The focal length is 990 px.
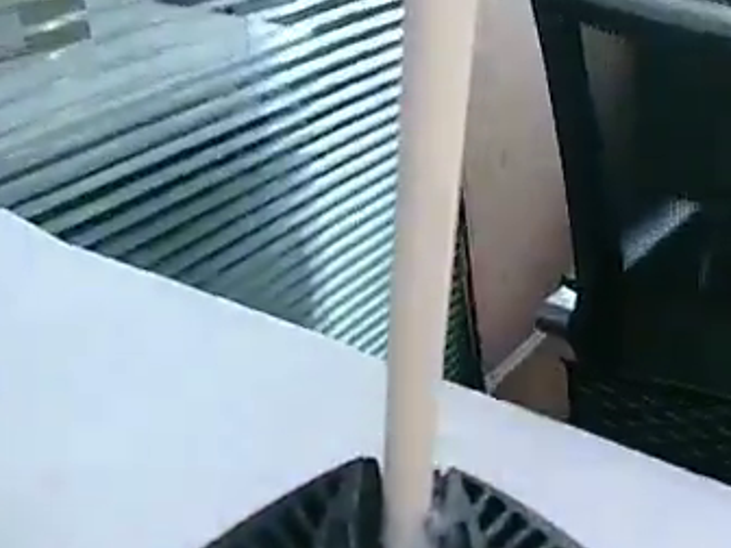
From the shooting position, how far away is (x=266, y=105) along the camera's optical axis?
1.08 meters

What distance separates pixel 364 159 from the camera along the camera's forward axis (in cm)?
121.1

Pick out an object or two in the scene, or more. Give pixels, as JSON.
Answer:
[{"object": "chopstick", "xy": [431, 179]}]

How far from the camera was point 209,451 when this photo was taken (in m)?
0.50

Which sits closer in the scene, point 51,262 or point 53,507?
point 53,507

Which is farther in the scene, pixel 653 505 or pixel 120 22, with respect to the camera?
pixel 120 22

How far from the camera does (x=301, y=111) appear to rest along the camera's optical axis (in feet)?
3.67

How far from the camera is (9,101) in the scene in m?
0.89

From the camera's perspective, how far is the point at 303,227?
1.16m

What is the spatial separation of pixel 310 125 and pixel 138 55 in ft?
0.74

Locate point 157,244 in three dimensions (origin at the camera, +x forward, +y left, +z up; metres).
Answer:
(1.000, 0.207, 0.029)

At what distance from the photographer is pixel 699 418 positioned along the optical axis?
637mm

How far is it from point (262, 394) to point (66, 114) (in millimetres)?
493

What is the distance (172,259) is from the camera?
1018mm

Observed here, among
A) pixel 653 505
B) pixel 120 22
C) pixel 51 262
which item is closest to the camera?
pixel 653 505

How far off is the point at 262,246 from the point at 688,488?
2.355 ft

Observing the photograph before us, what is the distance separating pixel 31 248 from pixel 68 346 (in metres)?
0.13

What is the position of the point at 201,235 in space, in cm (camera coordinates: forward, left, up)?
(104.0, 17.0, 3.9)
